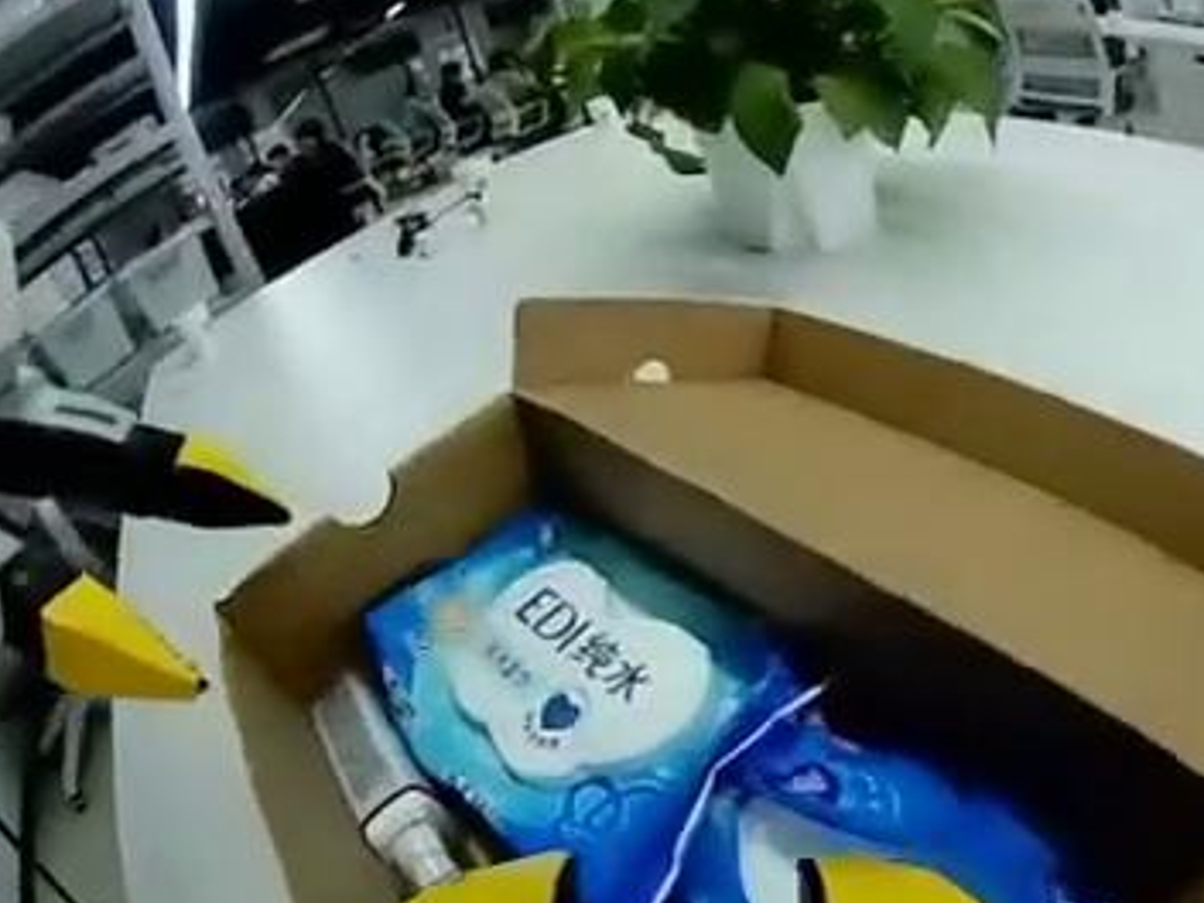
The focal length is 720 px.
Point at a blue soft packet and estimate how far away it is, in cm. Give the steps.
Location: (566, 685)
Endpoints: (468, 803), (679, 583)
Size in pixels = sqrt((679 - 468)^2 + (803 - 583)^2) = 305 px
Real size: about 10.3 cm
Distance from the camera = focal length * real size / size in pixels = 720 * 10.3 / 305 = 24.3 cm
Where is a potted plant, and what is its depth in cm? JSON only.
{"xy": [795, 35], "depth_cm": 40.7}
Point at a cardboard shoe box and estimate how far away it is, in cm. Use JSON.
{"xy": [1120, 634], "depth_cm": 15.9}
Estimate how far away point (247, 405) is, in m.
0.689
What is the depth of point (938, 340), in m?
0.406
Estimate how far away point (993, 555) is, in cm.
19.7
